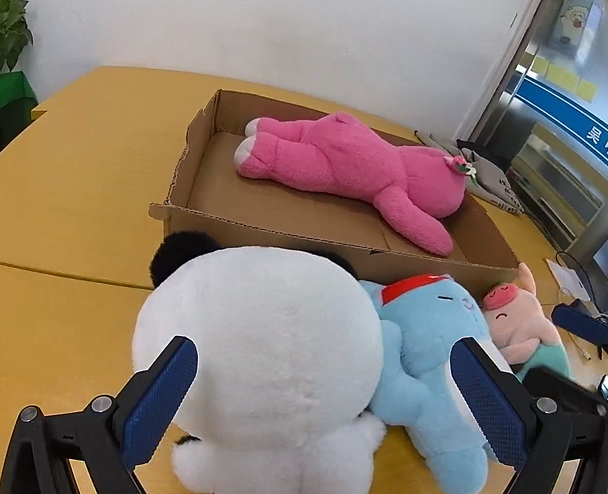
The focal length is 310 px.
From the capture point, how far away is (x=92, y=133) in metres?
0.40

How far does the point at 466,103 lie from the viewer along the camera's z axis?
0.96m

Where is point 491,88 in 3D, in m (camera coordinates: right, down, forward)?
(0.717, -0.624, 0.914)

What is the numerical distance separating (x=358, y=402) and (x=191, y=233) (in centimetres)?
14.8

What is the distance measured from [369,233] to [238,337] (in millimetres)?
301

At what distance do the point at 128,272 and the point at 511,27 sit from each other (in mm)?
1339

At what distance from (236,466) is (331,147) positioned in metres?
0.37

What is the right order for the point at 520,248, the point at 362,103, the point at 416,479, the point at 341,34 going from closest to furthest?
the point at 416,479, the point at 520,248, the point at 341,34, the point at 362,103

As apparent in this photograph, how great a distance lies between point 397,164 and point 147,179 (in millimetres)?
346

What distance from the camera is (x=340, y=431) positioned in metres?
0.15

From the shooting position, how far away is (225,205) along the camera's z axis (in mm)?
362

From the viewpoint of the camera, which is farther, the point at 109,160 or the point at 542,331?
the point at 109,160

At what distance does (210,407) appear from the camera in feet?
0.44

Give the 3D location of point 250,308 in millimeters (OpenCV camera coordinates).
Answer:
(-27, 31, 151)

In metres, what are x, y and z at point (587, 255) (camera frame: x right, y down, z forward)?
(0.854, 0.025, 0.630)

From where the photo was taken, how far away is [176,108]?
54.8 centimetres

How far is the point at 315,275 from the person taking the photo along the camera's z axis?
0.17 m

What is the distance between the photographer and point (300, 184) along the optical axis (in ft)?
1.33

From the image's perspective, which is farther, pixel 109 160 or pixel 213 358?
pixel 109 160

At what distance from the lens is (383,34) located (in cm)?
76.5

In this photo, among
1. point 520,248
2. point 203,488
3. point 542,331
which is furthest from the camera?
point 520,248

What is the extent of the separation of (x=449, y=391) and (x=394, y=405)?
4.1cm

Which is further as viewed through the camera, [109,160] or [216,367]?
[109,160]
